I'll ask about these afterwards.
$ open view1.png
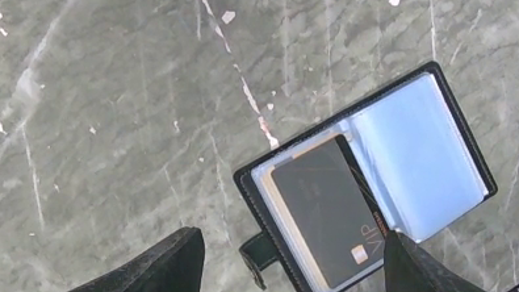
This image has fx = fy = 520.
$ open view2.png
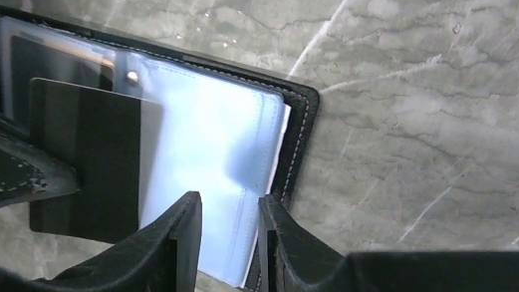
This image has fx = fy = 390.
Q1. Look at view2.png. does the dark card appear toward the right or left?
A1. left

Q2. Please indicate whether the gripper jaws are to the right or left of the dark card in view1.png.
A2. left

